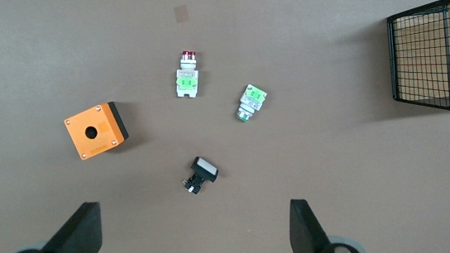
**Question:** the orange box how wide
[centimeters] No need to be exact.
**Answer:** 9 centimeters

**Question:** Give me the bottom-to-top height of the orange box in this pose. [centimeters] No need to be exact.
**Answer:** 6 centimeters

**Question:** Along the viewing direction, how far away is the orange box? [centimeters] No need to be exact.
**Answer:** 55 centimeters

